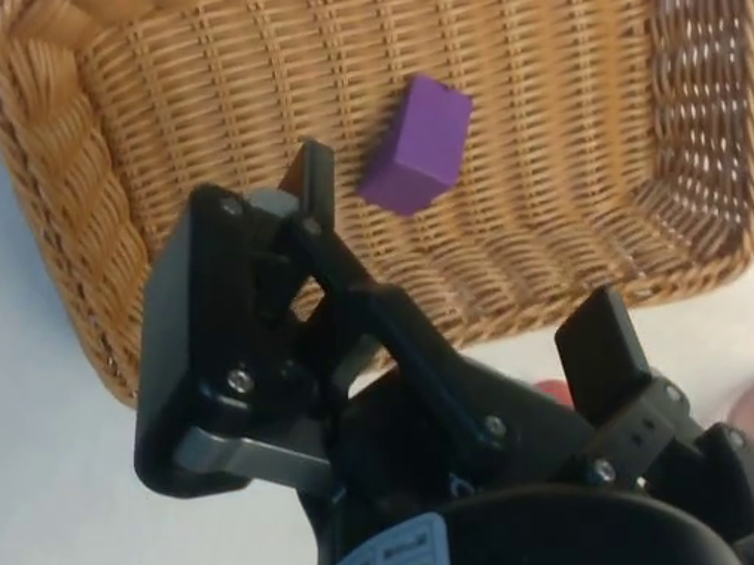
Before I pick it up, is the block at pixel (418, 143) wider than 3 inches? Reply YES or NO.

NO.

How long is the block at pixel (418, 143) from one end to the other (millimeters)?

Along its longest axis, the block at pixel (418, 143) measures 60 millimeters.

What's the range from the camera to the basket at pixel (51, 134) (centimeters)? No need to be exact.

Looking through the camera, the basket at pixel (51, 134) is about 36 centimeters away.

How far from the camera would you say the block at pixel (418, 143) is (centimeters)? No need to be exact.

The camera is separated from the block at pixel (418, 143) by 39 centimeters.

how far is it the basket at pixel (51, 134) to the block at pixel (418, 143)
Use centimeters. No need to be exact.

The direct distance between the basket at pixel (51, 134) and the block at pixel (418, 143) works out to 15 centimeters.

